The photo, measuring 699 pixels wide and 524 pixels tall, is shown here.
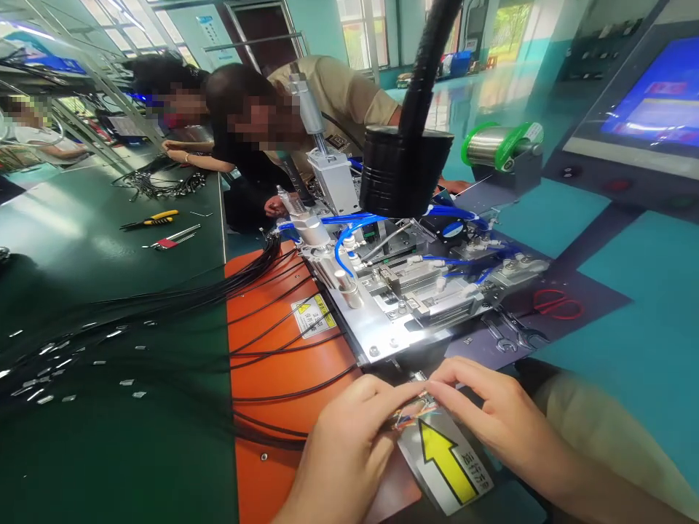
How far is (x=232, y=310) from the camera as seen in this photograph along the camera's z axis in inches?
15.65

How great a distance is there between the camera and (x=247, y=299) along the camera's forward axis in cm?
41.1

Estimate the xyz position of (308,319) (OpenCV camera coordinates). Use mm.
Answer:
(-59, 113, 346)

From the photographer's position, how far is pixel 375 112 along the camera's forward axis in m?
0.622

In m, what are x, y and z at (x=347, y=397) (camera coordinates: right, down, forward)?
(-0.001, 0.141, 0.180)

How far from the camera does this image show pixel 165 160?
1.461 metres

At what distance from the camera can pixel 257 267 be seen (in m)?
0.457

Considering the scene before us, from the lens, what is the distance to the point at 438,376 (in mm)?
189

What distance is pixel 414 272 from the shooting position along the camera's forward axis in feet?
1.136

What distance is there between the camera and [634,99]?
0.211 meters

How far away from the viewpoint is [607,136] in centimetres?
23.8

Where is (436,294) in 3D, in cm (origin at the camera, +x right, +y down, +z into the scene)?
(11.7, 5.7, 29.8)
